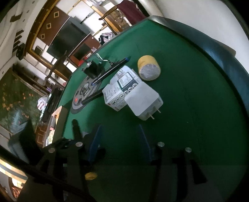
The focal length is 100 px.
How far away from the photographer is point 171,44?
7.25 inches

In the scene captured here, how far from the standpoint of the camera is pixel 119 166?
12.8 cm

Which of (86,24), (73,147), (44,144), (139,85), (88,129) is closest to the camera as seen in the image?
(73,147)

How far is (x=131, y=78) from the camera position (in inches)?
6.12

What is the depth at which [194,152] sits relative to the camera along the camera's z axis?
2.98 inches

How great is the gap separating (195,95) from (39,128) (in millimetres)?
3197

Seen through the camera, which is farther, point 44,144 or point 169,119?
point 44,144

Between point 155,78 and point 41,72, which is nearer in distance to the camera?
point 155,78

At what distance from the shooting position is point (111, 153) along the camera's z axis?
151 millimetres

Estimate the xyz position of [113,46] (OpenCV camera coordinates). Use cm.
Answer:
(-3.4, -29.5, 44.4)

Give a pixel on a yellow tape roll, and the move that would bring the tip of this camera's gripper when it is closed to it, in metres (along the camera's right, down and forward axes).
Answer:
(149, 68), offset (0.048, -0.094, 0.020)

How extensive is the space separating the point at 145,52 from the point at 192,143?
237mm

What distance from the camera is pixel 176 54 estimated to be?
0.16m

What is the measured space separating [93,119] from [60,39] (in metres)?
2.45

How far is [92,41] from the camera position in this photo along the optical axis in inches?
72.58

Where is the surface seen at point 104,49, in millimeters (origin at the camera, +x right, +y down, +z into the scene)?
(-95, -320, 517)

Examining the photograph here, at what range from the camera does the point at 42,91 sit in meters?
2.56

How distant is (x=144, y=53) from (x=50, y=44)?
8.723ft

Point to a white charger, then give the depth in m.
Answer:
(143,101), 0.133 m
